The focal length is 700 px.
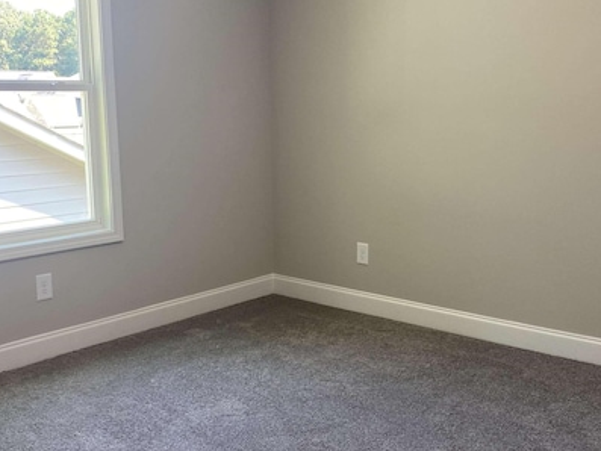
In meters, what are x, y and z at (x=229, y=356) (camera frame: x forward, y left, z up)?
(3.51, 0.36, -0.66)

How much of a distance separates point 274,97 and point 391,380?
2103 millimetres

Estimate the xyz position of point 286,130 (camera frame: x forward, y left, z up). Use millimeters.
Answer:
(4464, 86, 600)

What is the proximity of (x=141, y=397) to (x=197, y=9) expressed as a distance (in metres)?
2.22

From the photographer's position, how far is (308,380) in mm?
3180

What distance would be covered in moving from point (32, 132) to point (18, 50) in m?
0.39

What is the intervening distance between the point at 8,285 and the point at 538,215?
8.45 feet

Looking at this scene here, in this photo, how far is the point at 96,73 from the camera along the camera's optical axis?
3.64m

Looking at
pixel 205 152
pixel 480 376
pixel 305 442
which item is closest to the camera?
pixel 305 442

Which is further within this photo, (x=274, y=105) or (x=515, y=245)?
(x=274, y=105)

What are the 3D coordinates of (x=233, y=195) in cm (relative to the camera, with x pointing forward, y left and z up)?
(436, 41, 18)

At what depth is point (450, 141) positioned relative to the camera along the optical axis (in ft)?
12.1

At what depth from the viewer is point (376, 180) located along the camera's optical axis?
13.3 feet

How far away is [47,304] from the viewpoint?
351 cm

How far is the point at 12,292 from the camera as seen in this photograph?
11.0 ft

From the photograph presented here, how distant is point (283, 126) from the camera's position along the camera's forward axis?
4473 mm

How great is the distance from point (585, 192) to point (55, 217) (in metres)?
2.60

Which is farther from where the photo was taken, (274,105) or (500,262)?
(274,105)

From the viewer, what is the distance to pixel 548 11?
326cm

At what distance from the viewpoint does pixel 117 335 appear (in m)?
3.80

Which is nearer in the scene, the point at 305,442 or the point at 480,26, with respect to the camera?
the point at 305,442

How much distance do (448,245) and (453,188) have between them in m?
0.32

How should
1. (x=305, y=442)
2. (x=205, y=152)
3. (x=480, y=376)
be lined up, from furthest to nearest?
1. (x=205, y=152)
2. (x=480, y=376)
3. (x=305, y=442)
